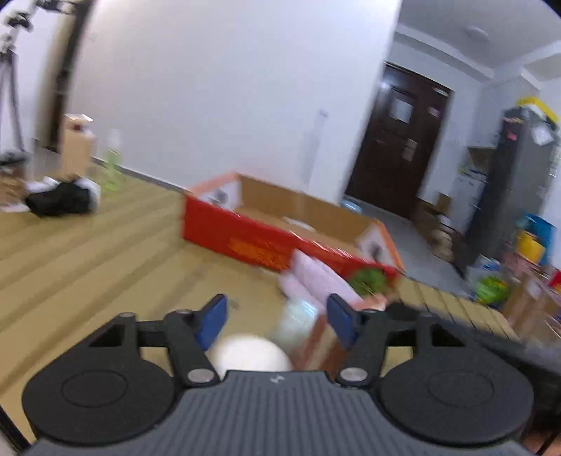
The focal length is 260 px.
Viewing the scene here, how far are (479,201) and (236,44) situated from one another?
2601 millimetres

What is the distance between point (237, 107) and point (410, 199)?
9.855 feet

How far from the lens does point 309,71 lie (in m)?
1.338

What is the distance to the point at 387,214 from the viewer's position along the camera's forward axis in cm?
350.7

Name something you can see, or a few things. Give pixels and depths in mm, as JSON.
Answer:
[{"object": "white roll", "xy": [251, 353], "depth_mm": 197}]

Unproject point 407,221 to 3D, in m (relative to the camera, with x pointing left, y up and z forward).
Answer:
(-1.926, 0.212, 3.533)

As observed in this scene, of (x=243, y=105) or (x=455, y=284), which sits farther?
(x=455, y=284)

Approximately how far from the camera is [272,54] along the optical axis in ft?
4.424

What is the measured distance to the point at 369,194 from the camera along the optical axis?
3666 mm

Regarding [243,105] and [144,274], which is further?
[243,105]

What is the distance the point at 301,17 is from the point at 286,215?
1476 millimetres

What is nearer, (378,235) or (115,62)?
(378,235)

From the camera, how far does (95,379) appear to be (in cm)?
4.9

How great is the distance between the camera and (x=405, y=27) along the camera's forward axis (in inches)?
95.51

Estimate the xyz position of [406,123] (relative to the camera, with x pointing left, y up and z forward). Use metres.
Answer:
(-1.850, 1.606, 3.176)

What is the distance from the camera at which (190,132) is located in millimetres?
1656

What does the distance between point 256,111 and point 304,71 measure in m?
0.394

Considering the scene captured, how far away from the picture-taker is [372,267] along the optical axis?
33.8 centimetres
